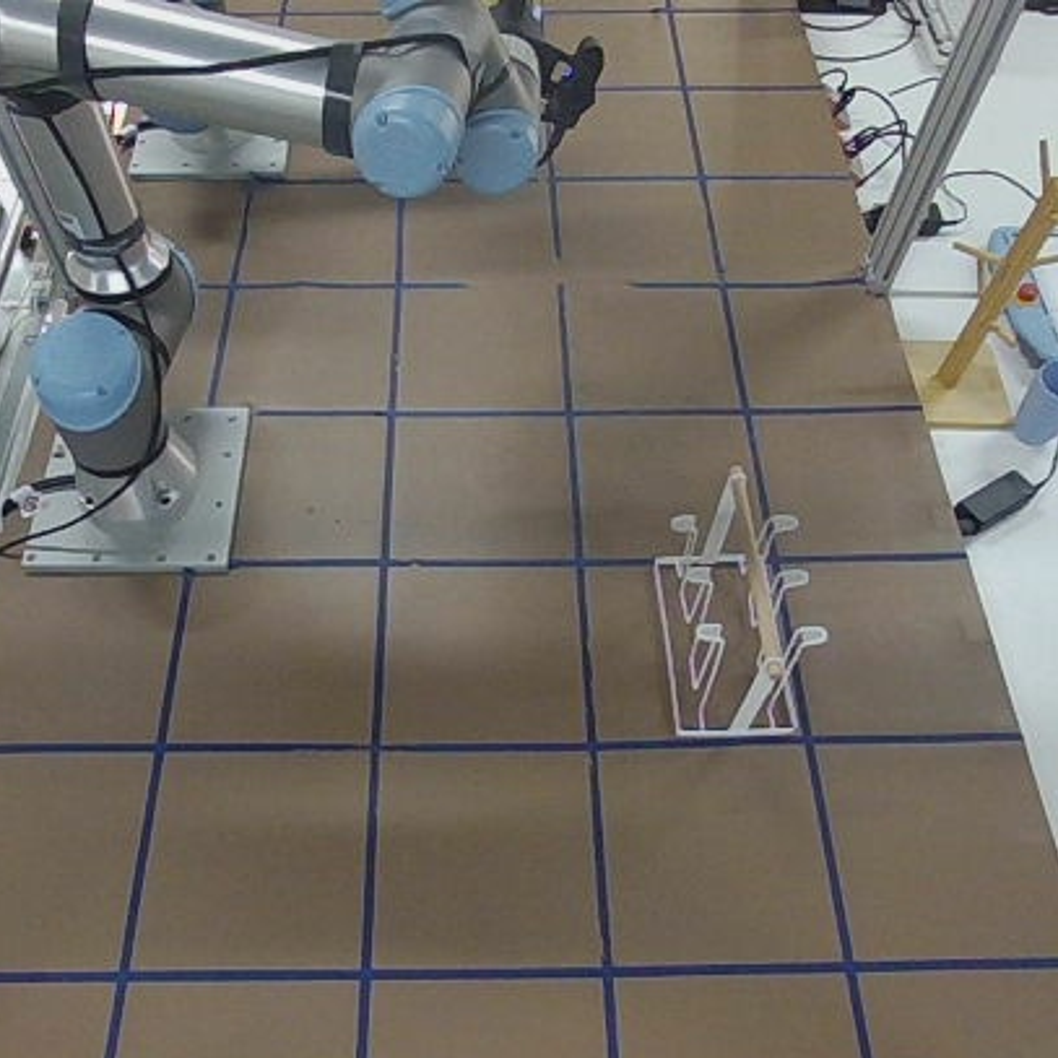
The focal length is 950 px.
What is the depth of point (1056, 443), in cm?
136.0
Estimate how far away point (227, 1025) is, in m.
0.923
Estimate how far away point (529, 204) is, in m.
1.509
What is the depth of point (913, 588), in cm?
115.2
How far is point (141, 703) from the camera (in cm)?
108.9
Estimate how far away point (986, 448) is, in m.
1.357
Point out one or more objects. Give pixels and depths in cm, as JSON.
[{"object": "white wire cup rack", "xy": [729, 666], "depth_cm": 110.5}, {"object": "wooden mug tree stand", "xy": [970, 378], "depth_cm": 140.3}, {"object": "aluminium frame post", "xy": [978, 50], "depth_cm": 110.1}, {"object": "black power adapter", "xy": [1007, 492], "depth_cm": 129.5}]
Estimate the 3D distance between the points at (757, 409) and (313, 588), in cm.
64.7
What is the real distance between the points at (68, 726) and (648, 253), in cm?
105.5
